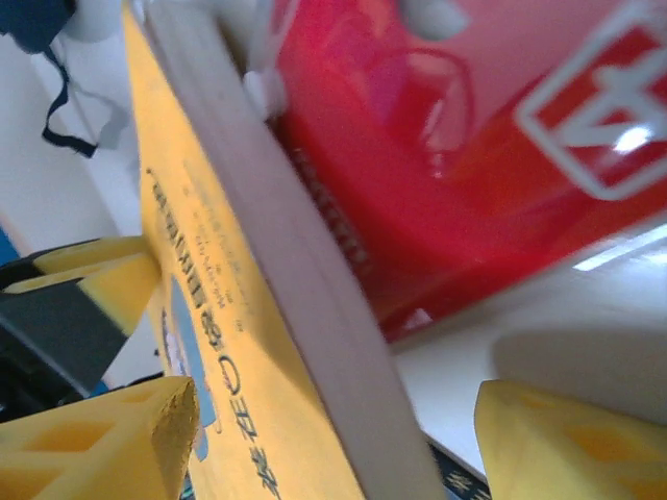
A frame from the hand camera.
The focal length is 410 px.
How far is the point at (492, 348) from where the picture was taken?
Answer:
Close to 88 mm.
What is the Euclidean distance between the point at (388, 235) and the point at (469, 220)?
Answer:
Close to 22 mm.
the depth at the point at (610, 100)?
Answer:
That's 47 mm.
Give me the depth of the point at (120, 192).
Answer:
Close to 416 mm.
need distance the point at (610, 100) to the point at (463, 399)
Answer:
The distance is about 81 mm.
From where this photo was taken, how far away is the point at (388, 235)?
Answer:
It's 90 mm away.
